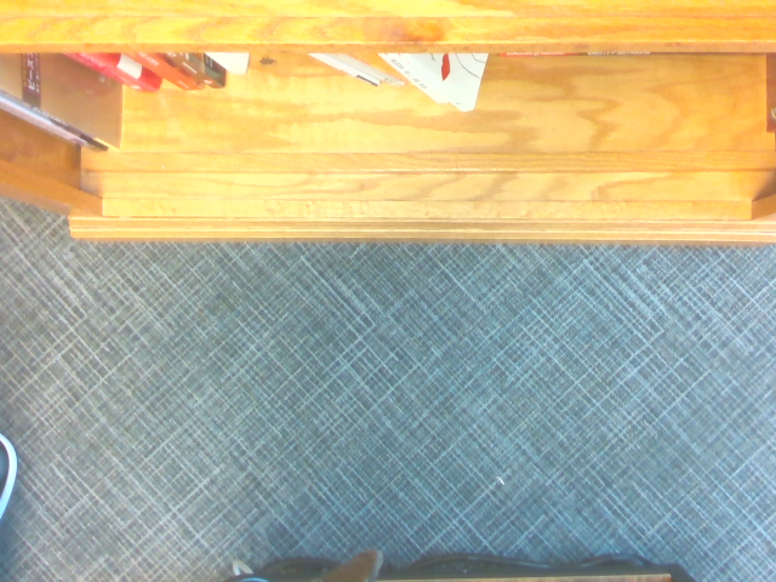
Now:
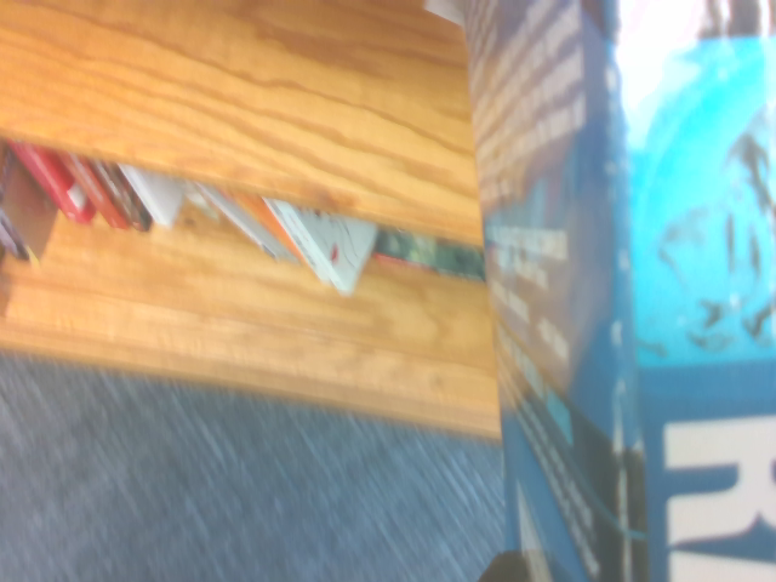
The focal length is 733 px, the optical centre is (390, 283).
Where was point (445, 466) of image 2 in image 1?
[618, 280]
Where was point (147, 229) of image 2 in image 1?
[223, 84]
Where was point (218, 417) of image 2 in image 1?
[354, 271]
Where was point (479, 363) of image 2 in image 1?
[649, 160]
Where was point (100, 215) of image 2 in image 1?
[165, 80]
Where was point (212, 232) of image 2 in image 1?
[297, 69]
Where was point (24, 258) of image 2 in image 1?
[102, 149]
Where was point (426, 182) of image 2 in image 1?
out of view
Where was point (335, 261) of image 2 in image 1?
[449, 76]
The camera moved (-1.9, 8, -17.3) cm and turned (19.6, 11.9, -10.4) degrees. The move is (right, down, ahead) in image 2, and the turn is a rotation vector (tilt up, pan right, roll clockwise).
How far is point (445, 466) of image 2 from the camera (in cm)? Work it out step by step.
In image 1: (618, 280)
Lens distortion: small
Corrected for the turn = (618, 280) rotated by (-19.6, -11.9, 10.4) degrees = (441, 564)
Disparity in y = 564 - 466 = 98 px
Pixels from centre = 564 - 283 = 281 px
Depth = (focal length * move down - pixels from centre * move ahead) / disparity = (733 * 8 - 281 * (-17.3)) / 98 = (5864 - (-4861.3)) / 98 = 10725.3 / 98 = 109.4 cm
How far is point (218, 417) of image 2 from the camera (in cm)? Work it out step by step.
In image 1: (354, 271)
Lens distortion: small
Corrected for the turn = (354, 271) rotated by (-19.6, -11.9, 10.4) degrees = (169, 512)
Disparity in y = 512 - 417 = 95 px
Pixels from centre = 512 - 283 = 229 px
Depth = (focal length * move down - pixels from centre * move ahead) / disparity = (733 * 8 - 229 * (-17.3)) / 95 = (5864 - (-3961.7)) / 95 = 9825.7 / 95 = 103.4 cm
